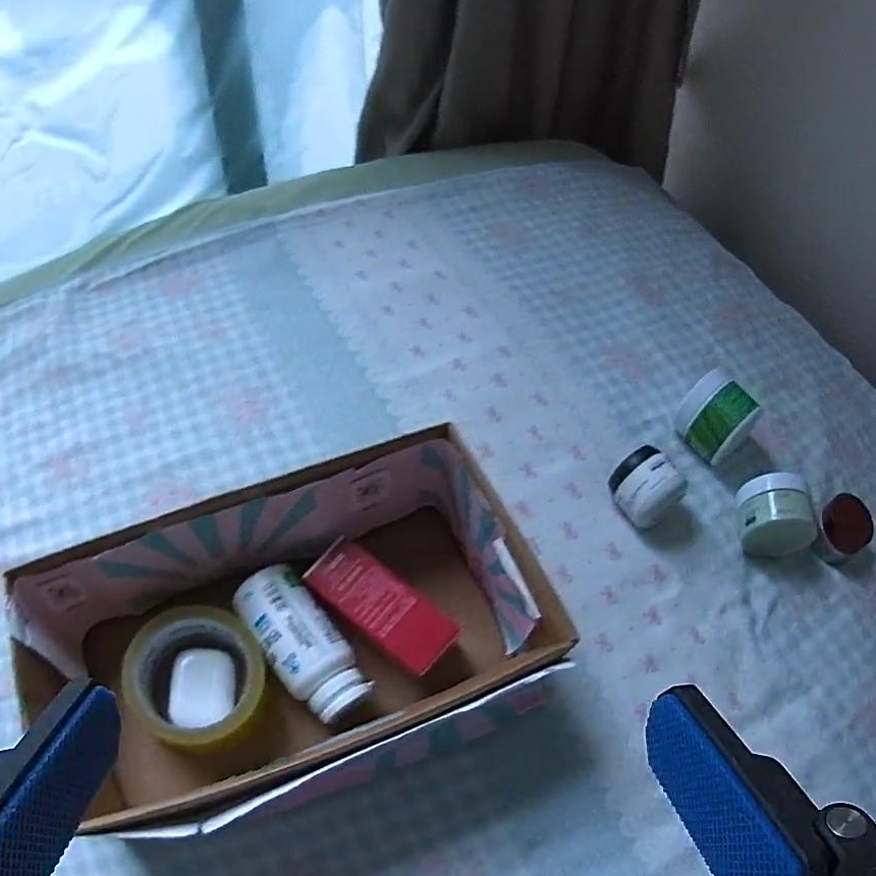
Which of the yellow tape roll or the pale green jar near <776, 514> sits with a smaller gap to the image's upper border?
the pale green jar
If a crop box centered on the pale green jar near <776, 514> were slid until it was centered on the yellow tape roll, would it slide right or left?
left
If I'm looking into the lens and want the yellow tape roll moved next to the small red-topped jar near <847, 528>, do I move it to my right or left?
left
Where, left or right, would the pale green jar near <776, 514> be in a left-right mirrored copy of the picture?
left
Which half of the frame is the worse place to drop a tool that must not touch the part of the open cardboard box near <118, 653>, left or right?
left
Nudge the dark-lidded white jar near <647, 484> a little rightward in the picture: are the small red-topped jar near <847, 528> and the dark-lidded white jar near <647, 484> then further apart or closer together?
closer together
